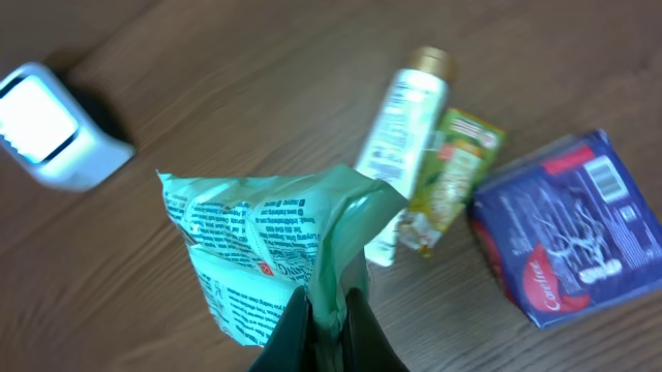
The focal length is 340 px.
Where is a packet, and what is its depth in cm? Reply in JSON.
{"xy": [465, 144], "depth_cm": 29.5}
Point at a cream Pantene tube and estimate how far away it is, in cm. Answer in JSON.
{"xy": [417, 94], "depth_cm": 31.3}
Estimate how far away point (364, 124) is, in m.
0.366
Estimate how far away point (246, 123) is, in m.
0.396
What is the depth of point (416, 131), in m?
0.320
